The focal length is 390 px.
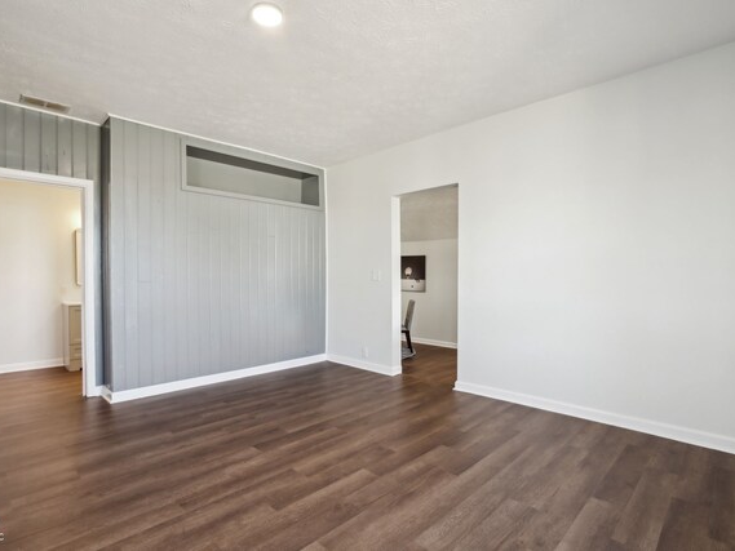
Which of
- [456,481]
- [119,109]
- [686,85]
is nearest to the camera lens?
[456,481]

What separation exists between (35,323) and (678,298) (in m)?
7.22

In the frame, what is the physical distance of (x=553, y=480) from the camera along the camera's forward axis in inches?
93.5

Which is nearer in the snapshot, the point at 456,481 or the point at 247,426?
the point at 456,481

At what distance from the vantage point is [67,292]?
545cm

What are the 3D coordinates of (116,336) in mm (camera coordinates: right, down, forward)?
(-2479, 599, 3771)

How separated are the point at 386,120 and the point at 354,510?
3466mm

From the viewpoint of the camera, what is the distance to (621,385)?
3.21 meters

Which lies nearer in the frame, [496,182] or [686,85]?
[686,85]

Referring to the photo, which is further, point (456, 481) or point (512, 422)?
point (512, 422)

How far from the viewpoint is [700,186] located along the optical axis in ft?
9.45

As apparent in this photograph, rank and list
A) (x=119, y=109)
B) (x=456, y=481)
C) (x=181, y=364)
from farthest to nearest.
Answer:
(x=181, y=364) → (x=119, y=109) → (x=456, y=481)

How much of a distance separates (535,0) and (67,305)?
20.1 ft

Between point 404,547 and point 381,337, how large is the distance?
10.8 ft

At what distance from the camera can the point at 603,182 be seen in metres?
3.28

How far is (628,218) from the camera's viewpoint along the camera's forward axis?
10.4ft

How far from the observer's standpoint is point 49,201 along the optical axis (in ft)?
17.4

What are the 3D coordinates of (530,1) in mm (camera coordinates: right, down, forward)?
(954, -1611, 2306)

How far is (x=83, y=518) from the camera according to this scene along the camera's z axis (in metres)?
1.95

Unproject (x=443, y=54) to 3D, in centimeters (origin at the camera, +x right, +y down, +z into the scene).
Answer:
(55, -160, 282)

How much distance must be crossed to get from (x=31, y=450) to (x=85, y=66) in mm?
2845

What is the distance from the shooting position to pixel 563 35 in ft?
8.65

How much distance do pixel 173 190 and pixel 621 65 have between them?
4281 mm
